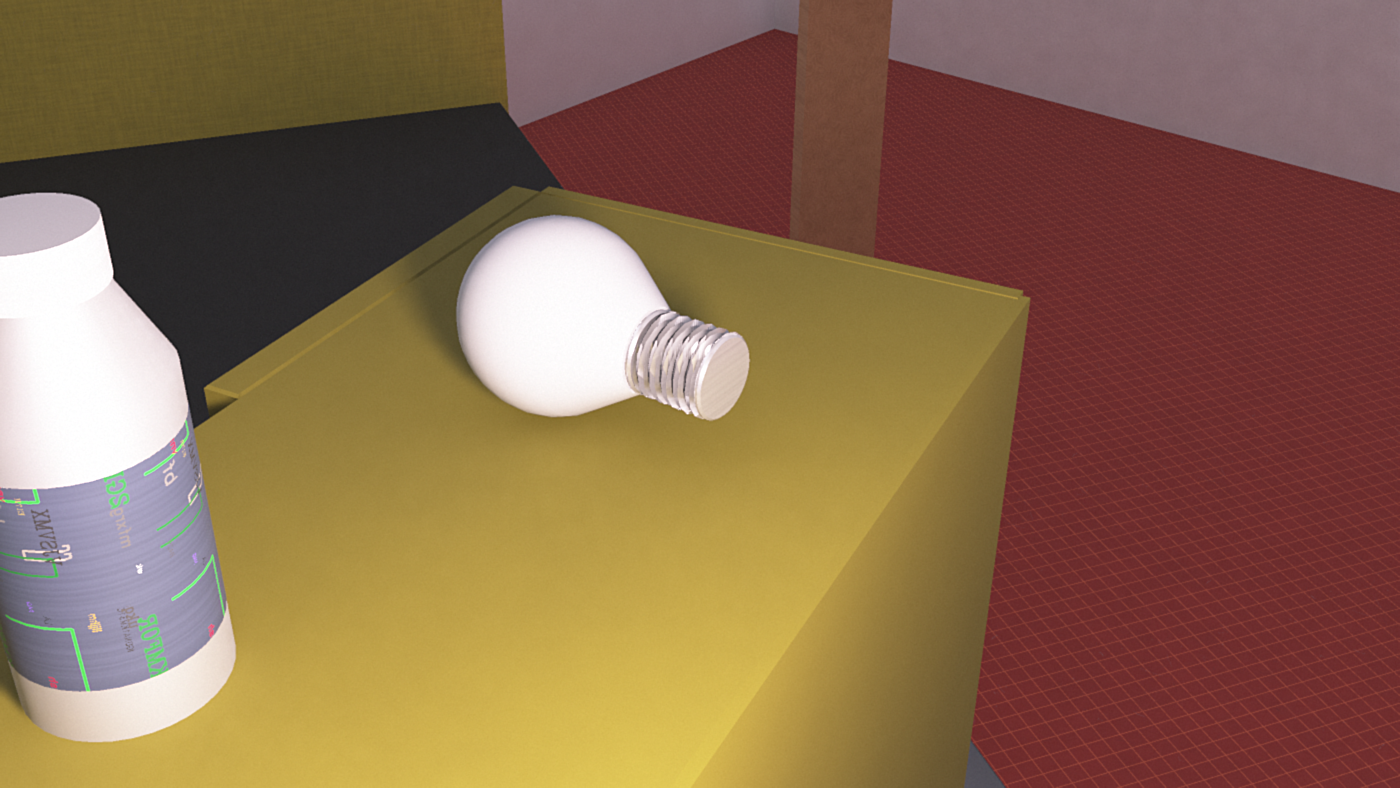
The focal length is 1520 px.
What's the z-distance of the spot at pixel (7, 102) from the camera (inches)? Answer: 71.6 in
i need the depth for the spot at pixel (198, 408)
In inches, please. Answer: 54.0 in
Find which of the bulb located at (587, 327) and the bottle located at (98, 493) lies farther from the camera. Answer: the bulb
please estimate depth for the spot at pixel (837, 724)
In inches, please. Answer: 16.9 in
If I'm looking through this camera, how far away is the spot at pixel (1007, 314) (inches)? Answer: 20.3 in
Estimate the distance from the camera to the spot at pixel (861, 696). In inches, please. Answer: 17.6 in
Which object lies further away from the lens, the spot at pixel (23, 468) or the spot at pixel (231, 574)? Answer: the spot at pixel (231, 574)
